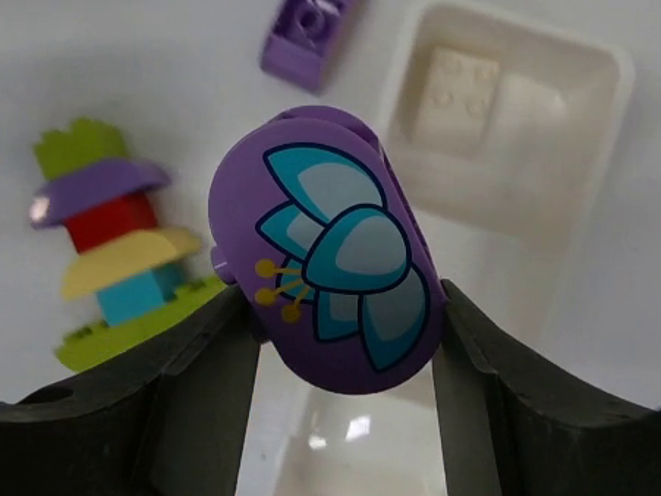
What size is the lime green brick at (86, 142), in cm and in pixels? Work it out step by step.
Physical span ~ 4.1 cm
Opposite edges: (37, 157), (120, 132)
Span in pixels = sqrt((120 - 37)**2 + (157 - 132)**2) = 87 px
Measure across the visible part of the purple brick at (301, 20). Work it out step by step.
Physical span ~ 3.4 cm
Opposite edges: (279, 10), (342, 38)
Span in pixels = sqrt((342 - 279)**2 + (38 - 10)**2) = 69 px
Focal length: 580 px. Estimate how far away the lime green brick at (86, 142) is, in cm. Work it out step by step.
Depth = focal length * physical span / span in pixels = 580 * 4.1 / 87 = 27.3 cm
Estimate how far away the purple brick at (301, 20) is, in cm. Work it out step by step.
Depth = focal length * physical span / span in pixels = 580 * 3.4 / 69 = 28.6 cm
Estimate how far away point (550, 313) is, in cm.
25.0
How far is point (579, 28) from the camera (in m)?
0.295
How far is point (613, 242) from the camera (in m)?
0.302
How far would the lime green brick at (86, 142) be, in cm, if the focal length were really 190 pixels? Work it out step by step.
Depth = focal length * physical span / span in pixels = 190 * 4.1 / 87 = 9.0 cm
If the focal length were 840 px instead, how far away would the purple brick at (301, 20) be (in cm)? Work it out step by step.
Depth = focal length * physical span / span in pixels = 840 * 3.4 / 69 = 41.4 cm
